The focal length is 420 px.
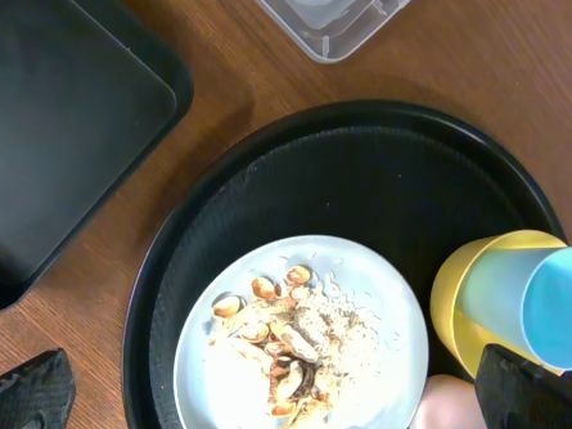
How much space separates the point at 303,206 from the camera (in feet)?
1.009

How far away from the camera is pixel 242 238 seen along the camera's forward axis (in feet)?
0.974

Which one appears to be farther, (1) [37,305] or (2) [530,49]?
(2) [530,49]

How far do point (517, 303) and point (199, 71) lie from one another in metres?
0.256

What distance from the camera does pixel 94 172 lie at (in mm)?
270

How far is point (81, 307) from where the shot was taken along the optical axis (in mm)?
273

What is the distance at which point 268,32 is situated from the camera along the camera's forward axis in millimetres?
299

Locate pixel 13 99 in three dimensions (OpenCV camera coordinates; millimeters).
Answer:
(-171, -72, 257)

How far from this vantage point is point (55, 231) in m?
0.265

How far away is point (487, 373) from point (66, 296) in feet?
0.855

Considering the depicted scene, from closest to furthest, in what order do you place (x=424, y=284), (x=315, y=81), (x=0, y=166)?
(x=0, y=166), (x=315, y=81), (x=424, y=284)

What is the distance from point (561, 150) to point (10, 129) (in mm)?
429

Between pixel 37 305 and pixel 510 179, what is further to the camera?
pixel 510 179

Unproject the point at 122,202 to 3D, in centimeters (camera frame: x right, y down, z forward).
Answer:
(-10.9, -0.8, 27.8)

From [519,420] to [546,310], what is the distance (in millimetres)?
270

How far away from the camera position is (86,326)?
0.898 ft

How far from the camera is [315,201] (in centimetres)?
31.0

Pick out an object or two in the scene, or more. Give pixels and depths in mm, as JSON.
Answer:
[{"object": "round black tray", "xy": [355, 183], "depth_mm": 317}]
